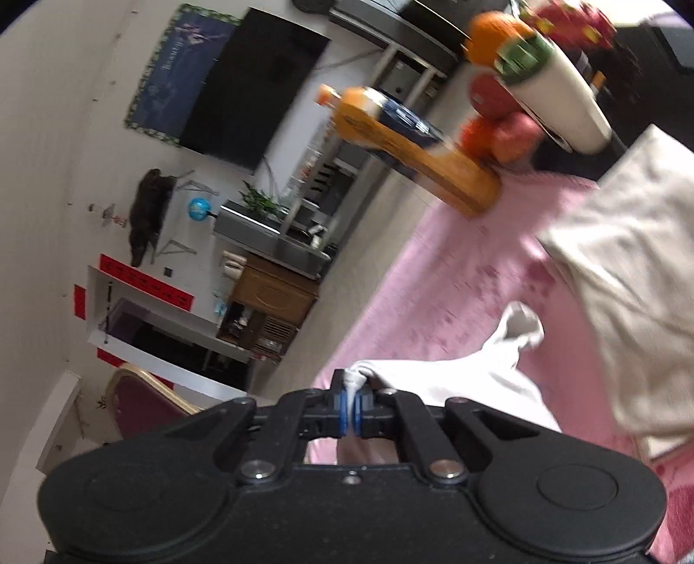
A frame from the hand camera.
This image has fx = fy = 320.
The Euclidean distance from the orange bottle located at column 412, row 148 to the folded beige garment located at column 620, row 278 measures 30.3 centimeters.
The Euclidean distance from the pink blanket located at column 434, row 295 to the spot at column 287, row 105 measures 212.8 centimeters.
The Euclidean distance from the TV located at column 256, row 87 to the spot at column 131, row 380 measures 213.4 centimeters.
